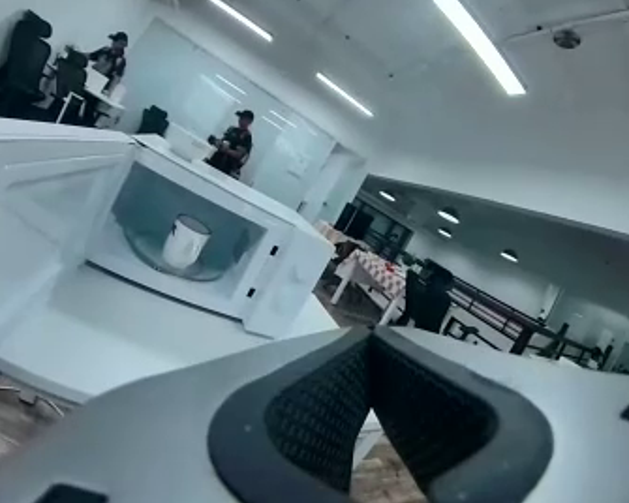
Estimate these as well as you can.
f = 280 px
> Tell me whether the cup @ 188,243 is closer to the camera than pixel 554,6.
Yes
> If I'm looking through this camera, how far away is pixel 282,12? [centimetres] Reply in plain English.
The camera sees pixel 282,12 at a depth of 410.5 cm.
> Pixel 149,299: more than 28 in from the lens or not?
No
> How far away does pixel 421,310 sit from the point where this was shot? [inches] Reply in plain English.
The distance from the camera to pixel 421,310 is 83.8 in.
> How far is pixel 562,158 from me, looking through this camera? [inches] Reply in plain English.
Looking through the camera, pixel 562,158 is about 90.0 in away.
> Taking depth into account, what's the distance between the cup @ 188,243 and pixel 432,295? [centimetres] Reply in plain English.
The straight-line distance between the cup @ 188,243 and pixel 432,295 is 186.7 cm.
